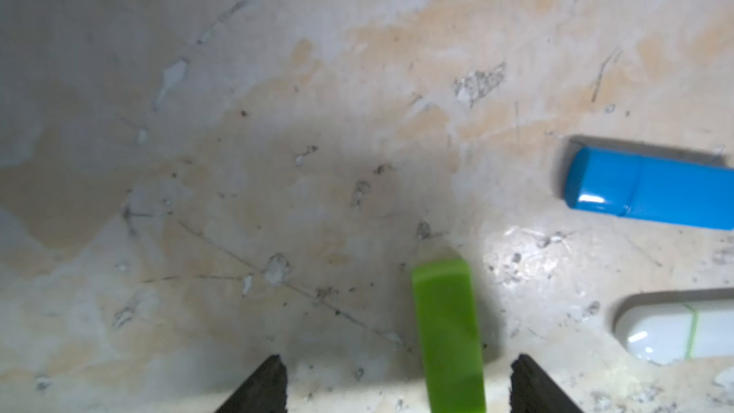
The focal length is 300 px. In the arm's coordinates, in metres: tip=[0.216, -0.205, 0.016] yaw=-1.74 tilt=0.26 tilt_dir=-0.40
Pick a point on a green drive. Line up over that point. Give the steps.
Green drive: at (450, 347)
Where the gripper would land: (409, 355)
Error right in the picture ≈ 0.011 m
Error up in the picture ≈ 0.012 m
Picture right, in the arm's axes = (cos(yaw), sin(yaw)) = (cos(-1.74), sin(-1.74)) = (-0.168, -0.986)
Picture up, in the arm's axes = (-sin(yaw), cos(yaw)) = (0.986, -0.168)
Move = error right · picture right + error up · picture up = 0.011 · (-0.168, -0.986) + 0.012 · (0.986, -0.168) = (0.010, -0.013) m
Goal = tip + move = (0.216, -0.205) + (0.010, -0.013) = (0.226, -0.218) m
Length of the move = √(0.010² + (-0.013)²) = 0.016 m
Lined up to begin with (within 0.02 m)? 0.016 < 0.02, so yes
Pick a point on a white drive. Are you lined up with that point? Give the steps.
White drive: at (706, 332)
Where the gripper would land: (409, 355)
Error right in the picture ≈ 0.094 m
Error up in the picture ≈ 0.009 m
Picture right, in the arm's axes = (cos(yaw), sin(yaw)) = (cos(-1.74), sin(-1.74)) = (-0.168, -0.986)
Picture up, in the arm's axes = (-sin(yaw), cos(yaw)) = (0.986, -0.168)
Move = error right · picture right + error up · picture up = 0.094 · (-0.168, -0.986) + 0.009 · (0.986, -0.168) = (-0.007, -0.094) m
Goal = tip + move = (0.216, -0.205) + (-0.007, -0.094) = (0.209, -0.299) m
Length of the move = √((-0.007)² + (-0.094)²) = 0.094 m
Lined up (within 0.02 m)? 0.094 ≥ 0.02, so no
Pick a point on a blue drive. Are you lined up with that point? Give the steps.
Blue drive: at (661, 191)
Where the gripper would land: (409, 355)
Error right in the picture ≈ 0.069 m
Error up in the picture ≈ 0.053 m
Picture right, in the arm's axes = (cos(yaw), sin(yaw)) = (cos(-1.74), sin(-1.74)) = (-0.168, -0.986)
Picture up, in the arm's axes = (-sin(yaw), cos(yaw)) = (0.986, -0.168)
Move = error right · picture right + error up · picture up = 0.069 · (-0.168, -0.986) + 0.053 · (0.986, -0.168) = (0.041, -0.077) m
Goal = tip + move = (0.216, -0.205) + (0.041, -0.077) = (0.257, -0.282) m
Length of the move = √(0.041² + (-0.077)²) = 0.087 m
Lined up (within 0.02 m)? 0.087 ≥ 0.02, so no
